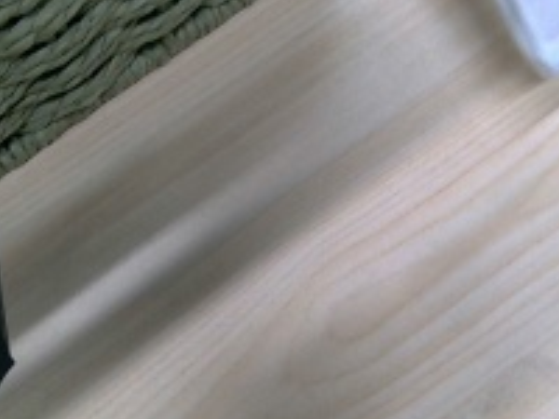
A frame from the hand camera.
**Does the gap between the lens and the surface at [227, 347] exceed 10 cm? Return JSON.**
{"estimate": true}

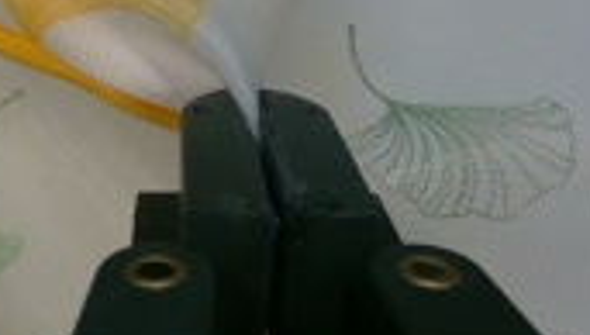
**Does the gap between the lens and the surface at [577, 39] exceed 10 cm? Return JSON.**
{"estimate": true}

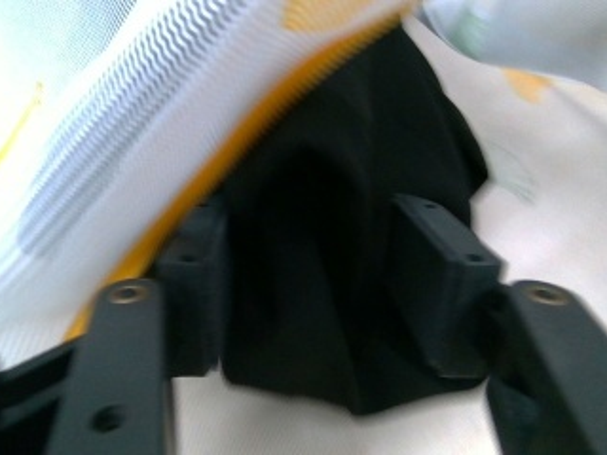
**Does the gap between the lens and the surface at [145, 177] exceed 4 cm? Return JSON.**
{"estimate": true}

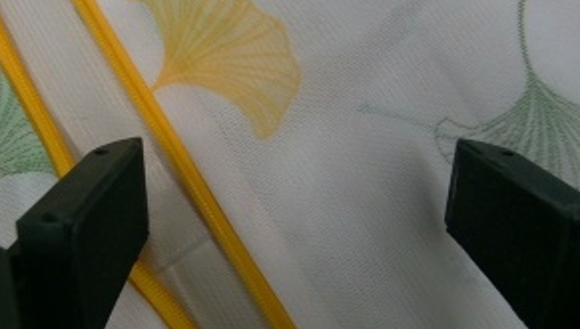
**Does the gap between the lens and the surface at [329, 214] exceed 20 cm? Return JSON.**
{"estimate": false}

